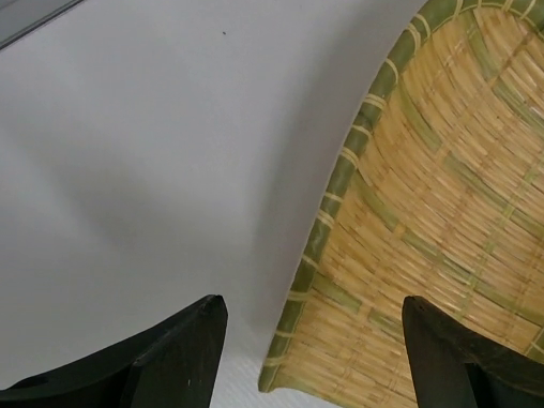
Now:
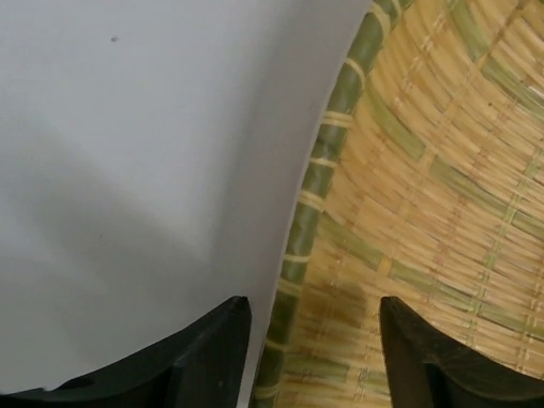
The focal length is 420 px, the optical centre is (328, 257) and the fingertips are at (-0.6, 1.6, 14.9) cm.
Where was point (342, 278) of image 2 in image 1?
[364, 228]
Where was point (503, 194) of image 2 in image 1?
[504, 192]
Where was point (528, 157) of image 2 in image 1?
[527, 165]
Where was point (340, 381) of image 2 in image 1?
[353, 312]
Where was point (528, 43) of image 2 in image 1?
[531, 71]
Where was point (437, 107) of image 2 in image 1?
[454, 112]
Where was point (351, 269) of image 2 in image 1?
[373, 224]
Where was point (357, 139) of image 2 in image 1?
[388, 122]
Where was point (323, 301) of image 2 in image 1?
[348, 241]
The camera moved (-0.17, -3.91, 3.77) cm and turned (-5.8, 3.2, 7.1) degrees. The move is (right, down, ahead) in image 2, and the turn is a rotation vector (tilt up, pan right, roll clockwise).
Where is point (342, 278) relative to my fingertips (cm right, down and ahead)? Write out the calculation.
Same point in image 1: (364, 228)
Lens distortion: small
With the camera's turn undone = (364, 228) rotated by (5.8, -3.2, -7.1) degrees = (334, 182)
Disparity in y = 182 - 278 = -96 px
Pixels from centre = 182 - 257 = -75 px
Depth = (focal length · move down - pixels from centre · move ahead) / disparity = (420 · (-3.91) - (-75) · 3.77) / (-96) = (-1642.2 - (-282.75)) / (-96) = -1359.45 / (-96) = 14.2 cm
Right of the camera = (x - centre x) · depth / focal length = (342 - 328) · 14.2 / 420 = 0.5 cm
Down from the camera = (y - centre y) · depth / focal length = (278 - 257) · 14.2 / 420 = 0.7 cm
From the fingertips = (right, down, depth) - fingertips = (0.5, 0.7, 14.2) - (-0.6, 1.6, 14.9) = (1.1, -0.9, -0.7) cm
Would the fingertips close on that exact spot? maybe
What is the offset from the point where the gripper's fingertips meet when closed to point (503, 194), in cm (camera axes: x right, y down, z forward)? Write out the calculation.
Same point in image 1: (504, 192)
Lens distortion: small
With the camera's turn undone = (504, 192) rotated by (5.8, -3.2, -7.1) degrees = (469, 129)
Disparity in y = 129 - 194 = -65 px
Pixels from centre = 129 - 257 = -128 px
Depth = (focal length · move down - pixels from centre · move ahead) / disparity = (420 · (-3.91) - (-128) · 3.77) / (-65) = (-1642.2 - (-482.56)) / (-65) = -1159.64 / (-65) = 17.8 cm
Right of the camera = (x - centre x) · depth / focal length = (503 - 328) · 17.8 / 420 = 7.4 cm
Down from the camera = (y - centre y) · depth / focal length = (194 - 257) · 17.8 / 420 = -2.7 cm
From the fingertips = (right, down, depth) - fingertips = (7.4, -2.7, 17.8) - (-0.6, 1.6, 14.9) = (8.0, -4.3, 2.9) cm
Would the fingertips close on that exact spot? no
